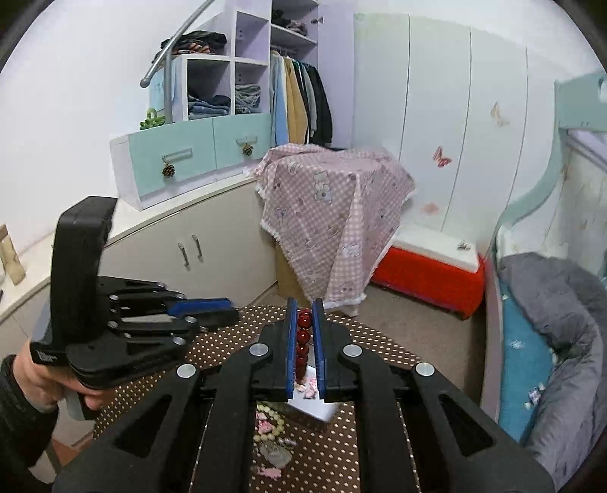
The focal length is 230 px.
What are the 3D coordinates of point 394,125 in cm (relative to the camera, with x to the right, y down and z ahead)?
(57.4, -76.5, 124.5)

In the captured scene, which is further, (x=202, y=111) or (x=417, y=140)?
(x=417, y=140)

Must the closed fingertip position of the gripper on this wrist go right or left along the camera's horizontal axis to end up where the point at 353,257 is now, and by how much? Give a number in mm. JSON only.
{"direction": "right", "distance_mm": 199}

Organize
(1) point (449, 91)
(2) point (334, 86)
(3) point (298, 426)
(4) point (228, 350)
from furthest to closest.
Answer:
(2) point (334, 86), (1) point (449, 91), (4) point (228, 350), (3) point (298, 426)

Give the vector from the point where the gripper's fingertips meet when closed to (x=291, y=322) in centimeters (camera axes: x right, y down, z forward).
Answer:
(-0.6, -0.4, -3.0)

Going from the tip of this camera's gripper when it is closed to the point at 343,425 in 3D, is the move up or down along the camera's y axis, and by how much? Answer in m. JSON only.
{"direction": "down", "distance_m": 0.203}

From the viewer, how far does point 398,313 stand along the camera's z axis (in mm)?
1291

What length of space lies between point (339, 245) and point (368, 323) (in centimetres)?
58.2

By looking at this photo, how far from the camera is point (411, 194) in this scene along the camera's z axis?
4.304 ft

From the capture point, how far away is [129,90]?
0.695m

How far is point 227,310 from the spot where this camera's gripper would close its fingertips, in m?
0.089

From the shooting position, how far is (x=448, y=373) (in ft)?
2.977

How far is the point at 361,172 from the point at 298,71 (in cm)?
73.5

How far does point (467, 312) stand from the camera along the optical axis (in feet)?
3.724

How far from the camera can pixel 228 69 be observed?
2.538ft

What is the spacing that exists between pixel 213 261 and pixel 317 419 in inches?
33.77

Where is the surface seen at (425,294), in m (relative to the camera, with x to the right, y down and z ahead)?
(0.747, 0.287, 1.268)

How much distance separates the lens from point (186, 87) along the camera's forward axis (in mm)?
655

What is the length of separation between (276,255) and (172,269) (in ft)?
2.062

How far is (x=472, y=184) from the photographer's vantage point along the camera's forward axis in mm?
1124

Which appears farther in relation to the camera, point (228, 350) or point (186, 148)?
point (186, 148)

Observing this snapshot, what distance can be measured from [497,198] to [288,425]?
1.559 m

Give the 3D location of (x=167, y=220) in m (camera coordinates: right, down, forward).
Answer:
(-0.468, -0.092, 0.711)

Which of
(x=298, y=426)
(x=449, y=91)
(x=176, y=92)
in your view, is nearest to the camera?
(x=298, y=426)

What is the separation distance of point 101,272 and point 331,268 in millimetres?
878

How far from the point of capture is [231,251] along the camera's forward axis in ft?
3.391

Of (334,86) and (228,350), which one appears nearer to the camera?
(228,350)
